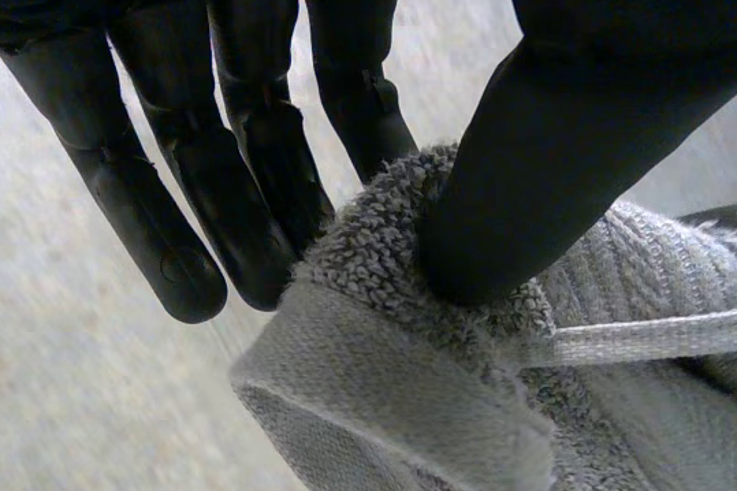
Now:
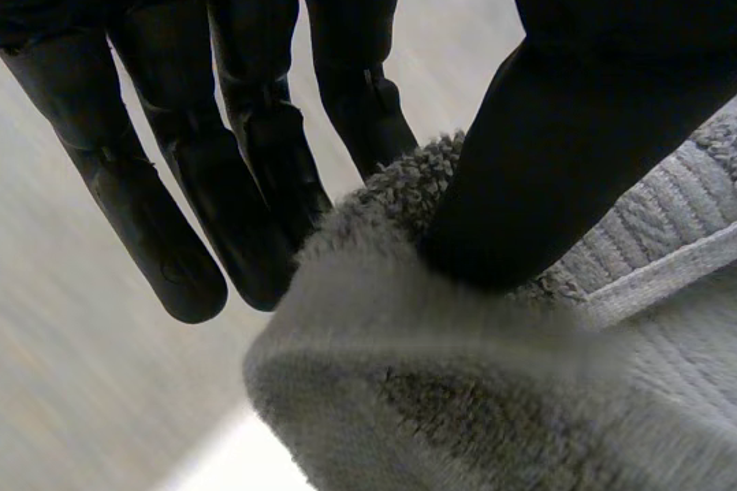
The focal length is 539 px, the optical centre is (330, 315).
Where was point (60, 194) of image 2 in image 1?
[129, 415]
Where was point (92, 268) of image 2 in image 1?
[138, 471]
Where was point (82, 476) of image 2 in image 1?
out of view
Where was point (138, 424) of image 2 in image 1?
out of view
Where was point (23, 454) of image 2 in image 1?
out of view
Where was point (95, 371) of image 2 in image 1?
out of view
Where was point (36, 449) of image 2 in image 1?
out of view
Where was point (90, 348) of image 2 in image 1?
out of view
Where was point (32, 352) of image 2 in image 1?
out of view
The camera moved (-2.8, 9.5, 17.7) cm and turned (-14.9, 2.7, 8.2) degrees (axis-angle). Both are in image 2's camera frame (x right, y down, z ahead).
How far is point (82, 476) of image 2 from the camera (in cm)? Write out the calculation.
Match in image 1: out of view, so can't triangulate
Estimated depth ≈ 51.0 cm
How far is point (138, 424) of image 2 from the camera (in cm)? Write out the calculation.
Match in image 1: out of view, so can't triangulate
Estimated depth ≈ 53.2 cm
